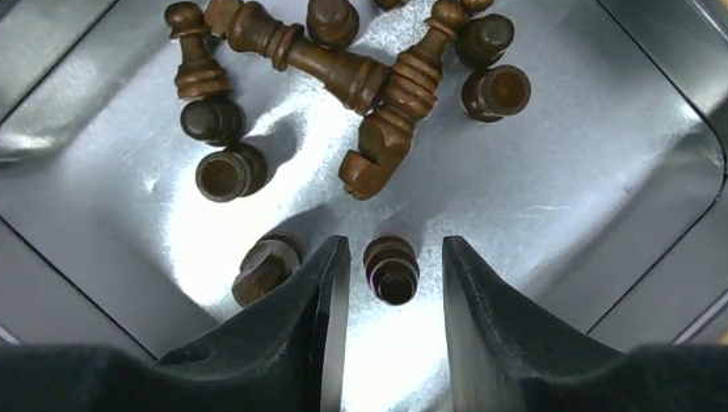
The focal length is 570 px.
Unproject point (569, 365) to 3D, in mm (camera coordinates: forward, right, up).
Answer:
(68, 25, -19)

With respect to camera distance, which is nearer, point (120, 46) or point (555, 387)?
point (555, 387)

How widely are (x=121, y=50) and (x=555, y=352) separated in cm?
15.9

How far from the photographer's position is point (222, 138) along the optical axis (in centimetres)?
16.8

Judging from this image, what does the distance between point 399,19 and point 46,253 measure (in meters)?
0.133

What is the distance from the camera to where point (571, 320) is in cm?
18.8

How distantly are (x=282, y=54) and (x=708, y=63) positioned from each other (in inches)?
4.68

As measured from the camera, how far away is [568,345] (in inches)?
3.00

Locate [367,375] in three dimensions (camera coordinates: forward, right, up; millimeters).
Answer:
(191, 2, -56)

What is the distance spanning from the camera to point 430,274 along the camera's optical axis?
18.6 cm

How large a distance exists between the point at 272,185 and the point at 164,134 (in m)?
0.037

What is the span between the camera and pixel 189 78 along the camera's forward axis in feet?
0.535

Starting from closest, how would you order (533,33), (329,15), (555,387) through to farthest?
(555,387) → (329,15) → (533,33)

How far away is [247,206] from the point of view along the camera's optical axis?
184 millimetres

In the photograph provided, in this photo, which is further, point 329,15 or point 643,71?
point 643,71

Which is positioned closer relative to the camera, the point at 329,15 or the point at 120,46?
the point at 329,15

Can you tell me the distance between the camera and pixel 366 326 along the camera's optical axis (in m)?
0.188

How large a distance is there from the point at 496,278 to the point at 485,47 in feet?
0.238

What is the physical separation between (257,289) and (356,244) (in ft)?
0.140

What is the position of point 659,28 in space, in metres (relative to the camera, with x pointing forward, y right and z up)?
(0.156, 0.085, 0.051)

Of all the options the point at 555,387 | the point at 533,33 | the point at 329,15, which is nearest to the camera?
the point at 555,387

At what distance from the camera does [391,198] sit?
18.3 cm

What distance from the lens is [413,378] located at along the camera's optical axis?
0.191 meters
